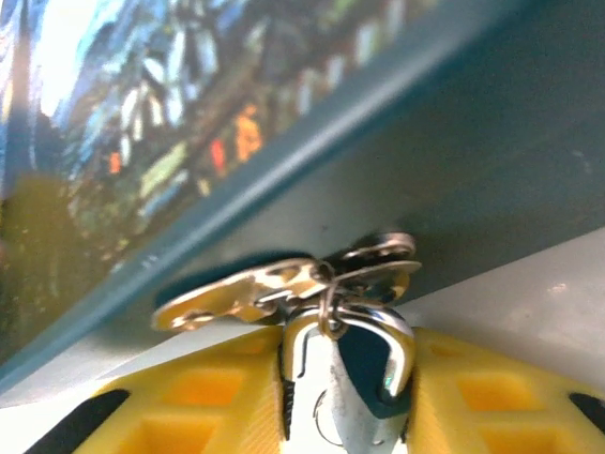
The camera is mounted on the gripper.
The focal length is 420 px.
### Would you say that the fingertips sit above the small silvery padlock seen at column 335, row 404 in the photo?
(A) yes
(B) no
A

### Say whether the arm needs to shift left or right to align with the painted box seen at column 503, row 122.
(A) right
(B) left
A

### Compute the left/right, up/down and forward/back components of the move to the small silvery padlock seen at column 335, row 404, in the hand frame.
0.002 metres to the left, 0.009 metres down, 0.007 metres back

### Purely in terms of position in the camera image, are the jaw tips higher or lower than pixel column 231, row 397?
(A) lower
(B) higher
B

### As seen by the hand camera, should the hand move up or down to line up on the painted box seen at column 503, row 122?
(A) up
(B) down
A

